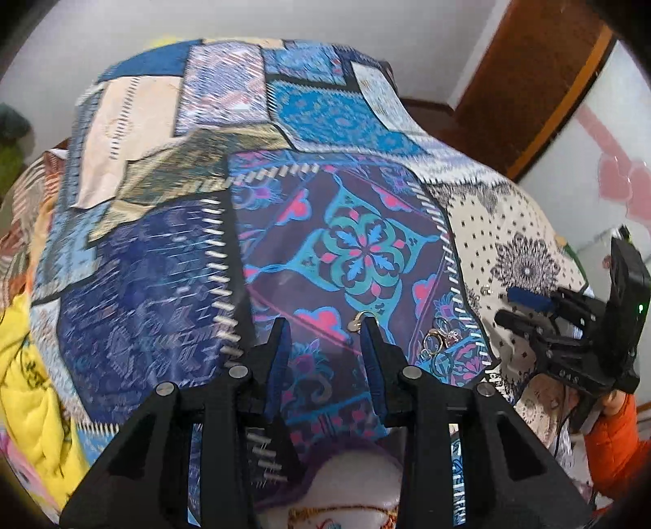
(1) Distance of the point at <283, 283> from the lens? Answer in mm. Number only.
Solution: 169
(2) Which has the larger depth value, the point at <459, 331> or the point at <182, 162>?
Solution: point at <182, 162>
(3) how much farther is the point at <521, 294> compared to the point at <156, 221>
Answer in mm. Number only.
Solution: 33
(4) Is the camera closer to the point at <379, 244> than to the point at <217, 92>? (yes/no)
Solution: Yes
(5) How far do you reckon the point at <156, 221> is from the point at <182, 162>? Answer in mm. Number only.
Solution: 109
